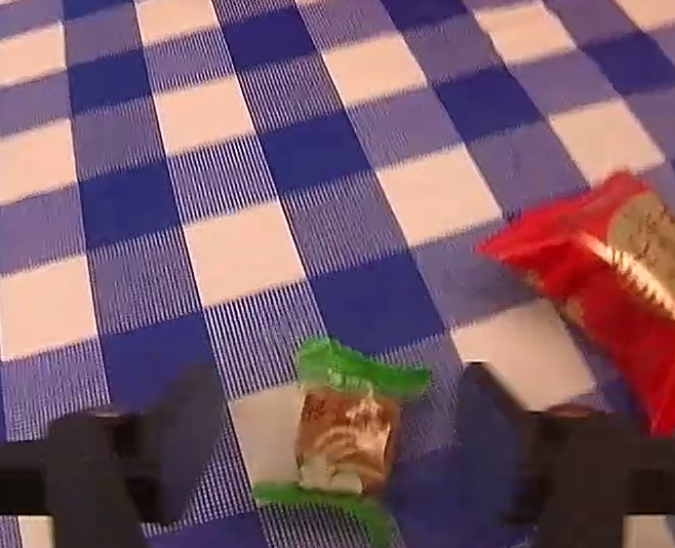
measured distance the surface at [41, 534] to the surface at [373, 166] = 134 millimetres.
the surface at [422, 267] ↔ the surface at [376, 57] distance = 82 millimetres.
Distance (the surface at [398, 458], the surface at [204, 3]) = 179 millimetres.
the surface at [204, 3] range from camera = 263 millimetres.
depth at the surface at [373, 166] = 218 millimetres.
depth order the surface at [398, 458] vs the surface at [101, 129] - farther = The surface at [101, 129].
